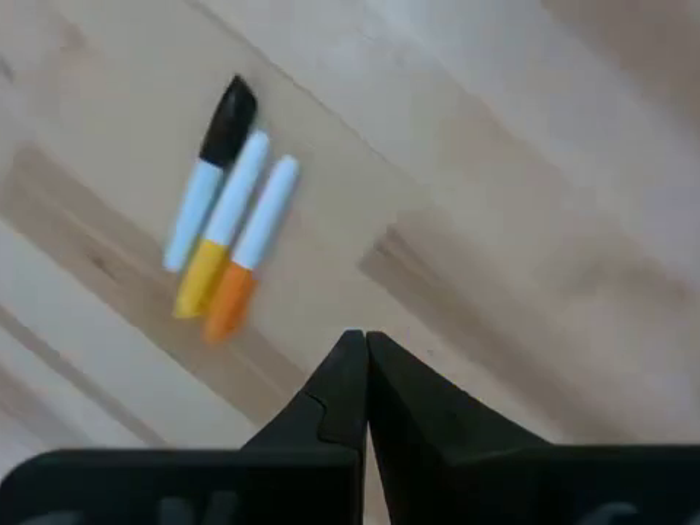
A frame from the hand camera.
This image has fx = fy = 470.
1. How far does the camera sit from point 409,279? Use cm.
21.6 centimeters
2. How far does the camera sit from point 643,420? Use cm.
22.7 centimeters
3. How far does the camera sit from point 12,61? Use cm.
19.9 centimeters
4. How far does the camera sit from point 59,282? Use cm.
21.3 centimeters
